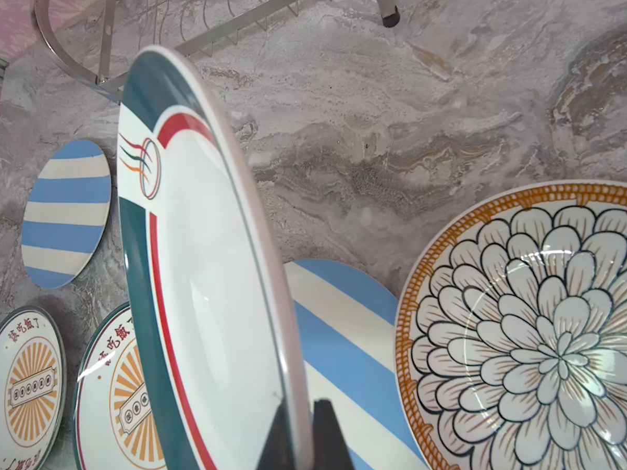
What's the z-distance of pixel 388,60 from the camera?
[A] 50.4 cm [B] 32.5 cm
B
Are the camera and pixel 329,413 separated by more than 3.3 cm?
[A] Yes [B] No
A
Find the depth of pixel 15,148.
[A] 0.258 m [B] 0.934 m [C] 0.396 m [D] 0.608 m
D
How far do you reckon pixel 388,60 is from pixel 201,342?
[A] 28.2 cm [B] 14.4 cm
A
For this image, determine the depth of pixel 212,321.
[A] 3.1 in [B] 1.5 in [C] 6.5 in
C
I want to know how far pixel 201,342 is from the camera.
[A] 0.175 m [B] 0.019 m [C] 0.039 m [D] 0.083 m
A
